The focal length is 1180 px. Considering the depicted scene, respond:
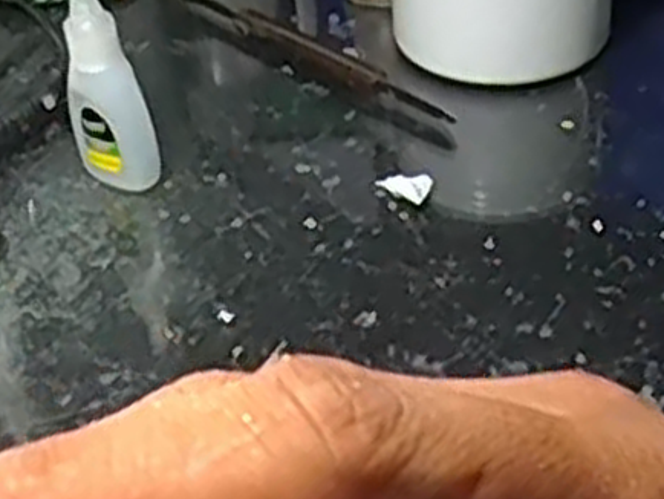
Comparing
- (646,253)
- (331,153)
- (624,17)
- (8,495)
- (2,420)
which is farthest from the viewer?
(624,17)

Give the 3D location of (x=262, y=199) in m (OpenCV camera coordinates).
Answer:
(-0.025, -0.018, 0.419)

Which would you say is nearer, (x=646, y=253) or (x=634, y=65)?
(x=646, y=253)

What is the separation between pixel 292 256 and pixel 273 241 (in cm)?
1.2

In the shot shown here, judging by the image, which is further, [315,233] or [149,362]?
[315,233]

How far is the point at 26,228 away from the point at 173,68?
11.3cm

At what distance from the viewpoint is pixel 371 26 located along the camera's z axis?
525 millimetres

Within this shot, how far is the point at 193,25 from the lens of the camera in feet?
1.73

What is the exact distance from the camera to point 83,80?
1.334 ft

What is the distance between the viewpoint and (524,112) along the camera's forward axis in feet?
1.51

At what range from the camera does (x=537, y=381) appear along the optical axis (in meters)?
0.16

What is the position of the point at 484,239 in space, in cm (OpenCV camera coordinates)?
(5.1, -0.3, 39.0)

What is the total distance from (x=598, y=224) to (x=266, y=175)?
0.399ft

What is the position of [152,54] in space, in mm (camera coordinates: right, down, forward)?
(-76, -83, 506)

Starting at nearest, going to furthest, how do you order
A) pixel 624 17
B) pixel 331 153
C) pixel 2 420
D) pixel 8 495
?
pixel 8 495, pixel 2 420, pixel 331 153, pixel 624 17

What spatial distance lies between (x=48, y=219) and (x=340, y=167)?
10.5 cm

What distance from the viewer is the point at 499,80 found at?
466mm

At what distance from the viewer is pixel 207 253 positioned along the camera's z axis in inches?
15.71

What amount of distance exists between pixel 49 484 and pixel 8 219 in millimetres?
327

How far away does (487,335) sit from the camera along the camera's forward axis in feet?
1.17

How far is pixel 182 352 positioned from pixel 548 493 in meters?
0.25

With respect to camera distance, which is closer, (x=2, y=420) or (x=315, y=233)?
(x=2, y=420)

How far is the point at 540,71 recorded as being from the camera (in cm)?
46.1
